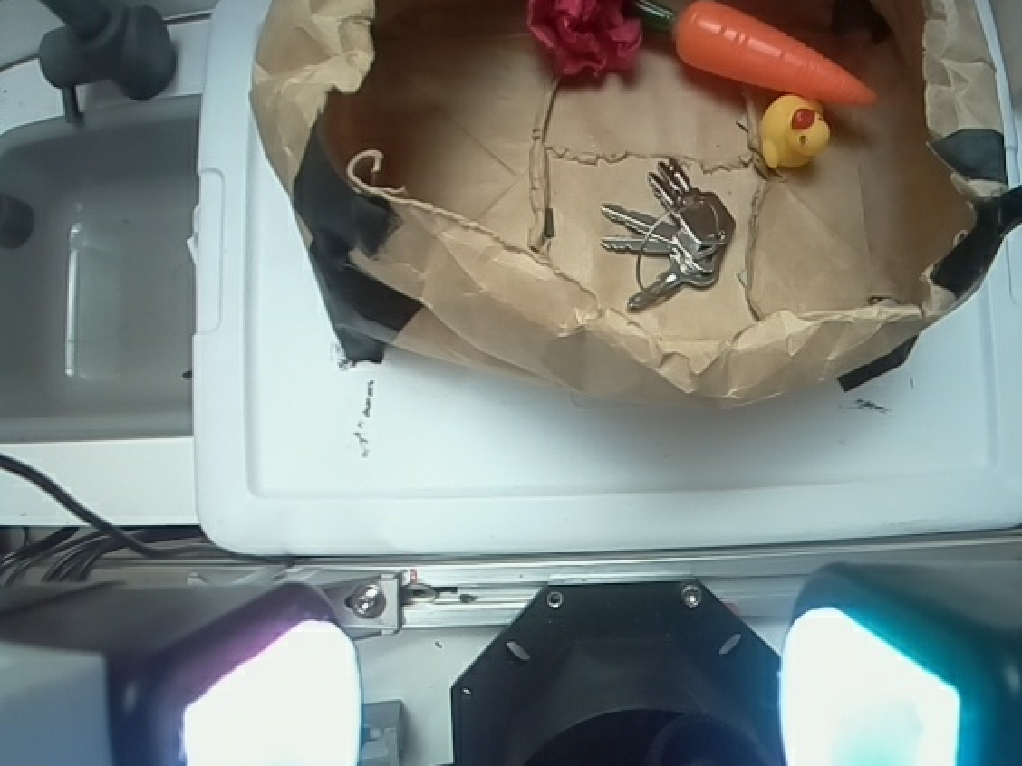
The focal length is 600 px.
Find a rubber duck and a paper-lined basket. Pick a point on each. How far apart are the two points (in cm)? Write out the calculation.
Rubber duck: pixel (794, 133), depth ≈ 25.9 cm
Paper-lined basket: pixel (542, 335), depth ≈ 16.4 cm
Difference in the image plane ≈ 15.1 cm
Depth difference = 25.9 - 16.4 = 9.5 cm
Straight-line distance = √(difference in the image plane² + depth difference²) = √(15.1² + 9.5²) = 17.8 cm
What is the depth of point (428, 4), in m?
0.28
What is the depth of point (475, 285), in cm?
16.1
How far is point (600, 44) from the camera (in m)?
0.27
